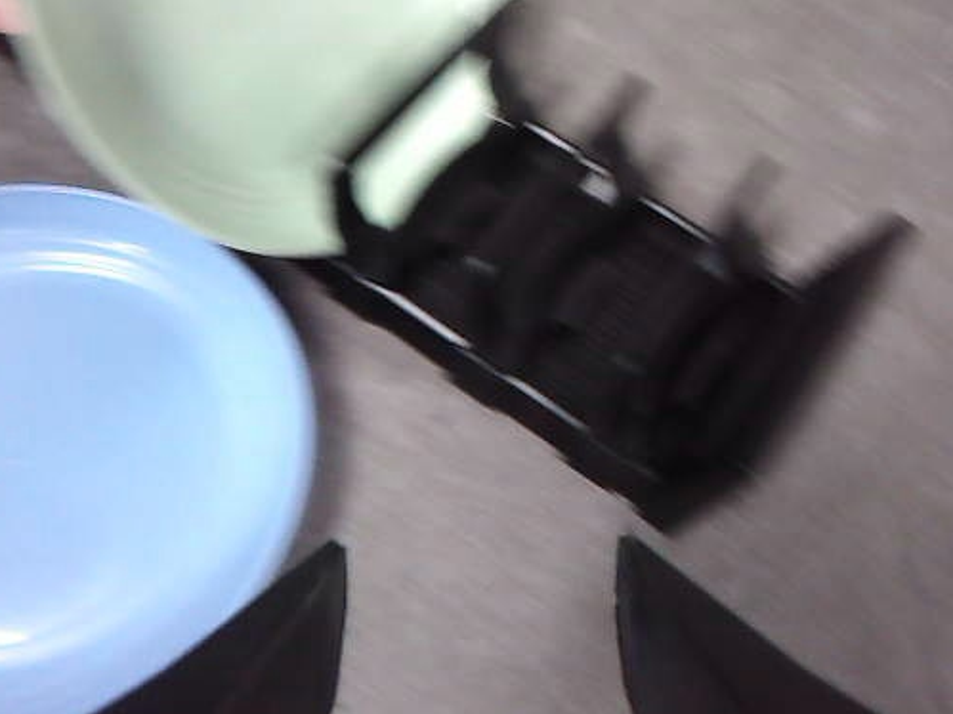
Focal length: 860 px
<question>Can you tell me how I should move the hand, sideways, vertically and forward or back, to get to the green plate at (216,48)?
1: right: 9.2 cm, up: 6.5 cm, forward: 21.7 cm
2: left: 9.2 cm, up: 6.5 cm, forward: 21.7 cm
3: left: 9.2 cm, down: 6.5 cm, forward: 21.7 cm
4: right: 9.2 cm, down: 6.5 cm, forward: 21.7 cm</question>
<answer>2</answer>
<question>For the blue plate at (88,411), what's the left/right correction for the gripper?
1: right: 14.1 cm
2: left: 14.1 cm</question>
<answer>2</answer>
<question>How far ahead along the tool axis is the blue plate at (88,411) from the TCP?
1: 9.4 cm
2: 17.9 cm</question>
<answer>2</answer>
